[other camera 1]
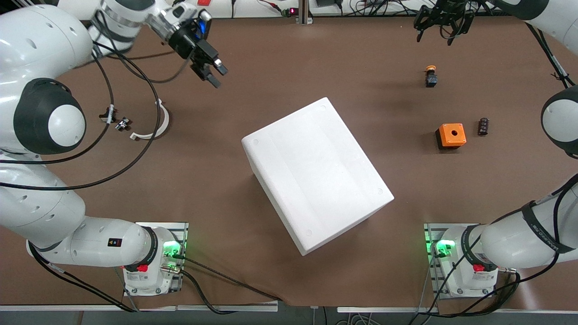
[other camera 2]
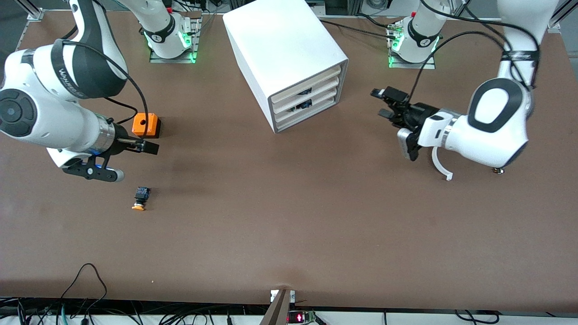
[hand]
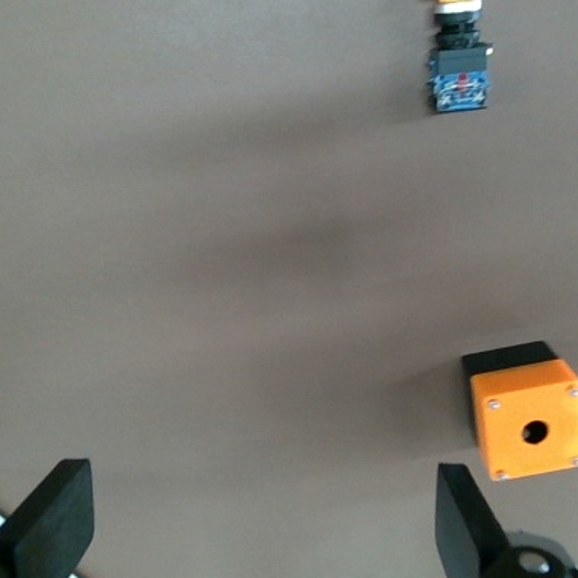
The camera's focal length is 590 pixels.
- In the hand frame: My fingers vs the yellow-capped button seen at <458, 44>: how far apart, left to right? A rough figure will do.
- right by 109 millimetres
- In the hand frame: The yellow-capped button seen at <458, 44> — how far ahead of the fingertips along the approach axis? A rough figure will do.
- 232 millimetres
